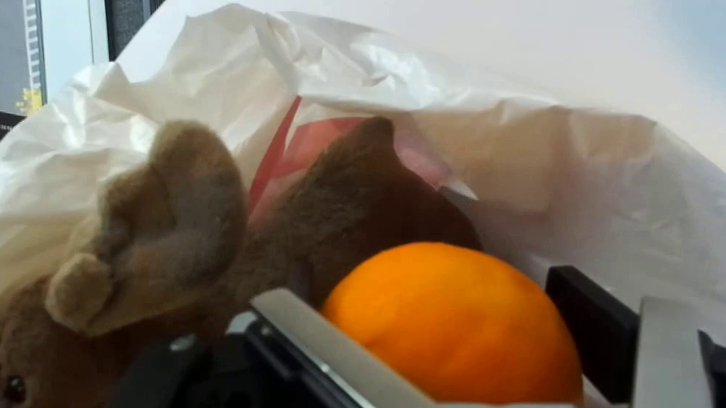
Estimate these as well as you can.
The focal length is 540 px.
Operator: Which one is more in the foreground, pixel <650, 17> or the brown plush toy at <359, 195>?
Robot: the brown plush toy at <359, 195>
Operator: How far does pixel <489, 346> lie from the point of view of this shot? (in centimeters)
Robot: 12.4 cm
Operator: Could you work out the distance between pixel <616, 352> and pixel <562, 397>? (in centimeters)
Robot: 2.0 cm
Operator: How far does the camera sit from pixel <31, 21>? (in centimeters)
Robot: 131.4 cm
Operator: Let me know the depth of pixel <616, 352>. (in centimeters)
Robot: 13.5 cm
Operator: I want to know how far pixel <142, 297> is from the brown plush toy at <359, 195>. (in centimeters)
Robot: 7.2 cm
Operator: Depth reading at pixel <142, 297>? (in centimeters)
Robot: 13.0 cm
